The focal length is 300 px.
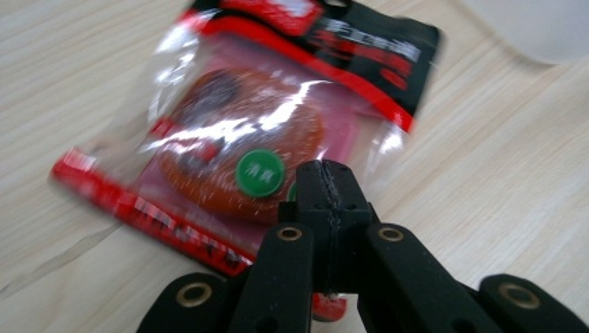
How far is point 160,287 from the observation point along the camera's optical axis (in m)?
0.12

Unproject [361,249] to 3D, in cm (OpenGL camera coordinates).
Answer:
(1.7, -2.0, -7.5)

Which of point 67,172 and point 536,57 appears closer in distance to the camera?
point 67,172

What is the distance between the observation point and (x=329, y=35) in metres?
0.14

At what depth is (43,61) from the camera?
145 mm

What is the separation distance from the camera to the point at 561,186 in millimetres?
135

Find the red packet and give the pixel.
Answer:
(264,125)

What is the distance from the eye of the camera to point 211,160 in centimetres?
12.7

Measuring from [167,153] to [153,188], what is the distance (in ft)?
0.05

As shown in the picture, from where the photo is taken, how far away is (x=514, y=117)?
14.4cm

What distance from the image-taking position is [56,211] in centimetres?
12.4

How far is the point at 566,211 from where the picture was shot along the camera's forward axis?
0.13 metres

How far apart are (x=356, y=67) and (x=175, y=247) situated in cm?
11.0

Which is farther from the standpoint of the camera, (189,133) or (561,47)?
(561,47)

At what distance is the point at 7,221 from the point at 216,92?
99 mm

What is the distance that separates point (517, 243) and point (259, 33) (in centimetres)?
14.7

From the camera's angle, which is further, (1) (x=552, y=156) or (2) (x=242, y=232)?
(1) (x=552, y=156)

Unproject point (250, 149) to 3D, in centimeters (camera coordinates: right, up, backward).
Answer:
(-1.6, 0.6, -11.0)
